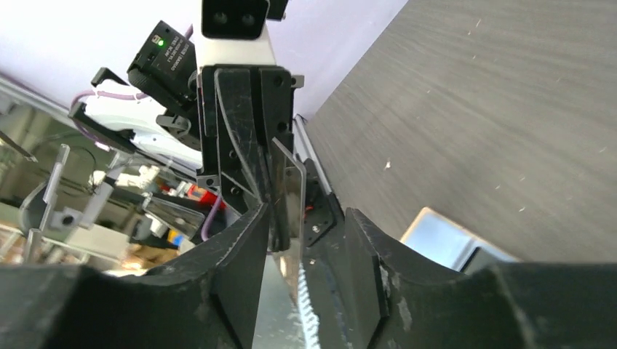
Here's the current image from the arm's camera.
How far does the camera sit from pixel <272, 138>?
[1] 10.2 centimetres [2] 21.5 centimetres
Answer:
2
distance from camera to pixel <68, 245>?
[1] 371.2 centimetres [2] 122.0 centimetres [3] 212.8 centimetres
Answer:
1
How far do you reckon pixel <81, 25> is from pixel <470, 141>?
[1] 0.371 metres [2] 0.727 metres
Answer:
2
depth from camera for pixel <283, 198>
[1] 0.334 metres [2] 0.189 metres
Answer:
2
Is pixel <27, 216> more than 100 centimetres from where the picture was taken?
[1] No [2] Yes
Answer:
1
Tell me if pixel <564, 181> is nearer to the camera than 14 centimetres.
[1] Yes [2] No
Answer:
2
